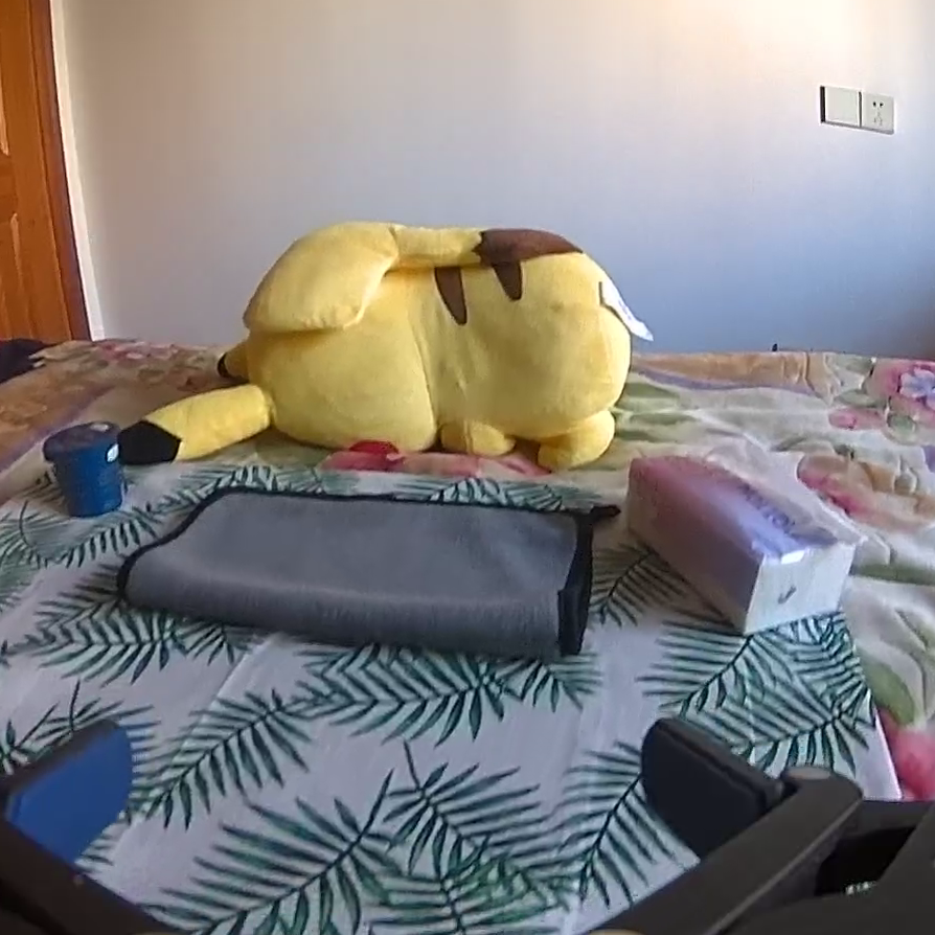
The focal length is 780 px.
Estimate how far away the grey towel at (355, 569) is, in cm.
51.5
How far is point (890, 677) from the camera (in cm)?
41.2
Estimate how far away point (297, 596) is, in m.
0.473
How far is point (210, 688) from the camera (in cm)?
42.8
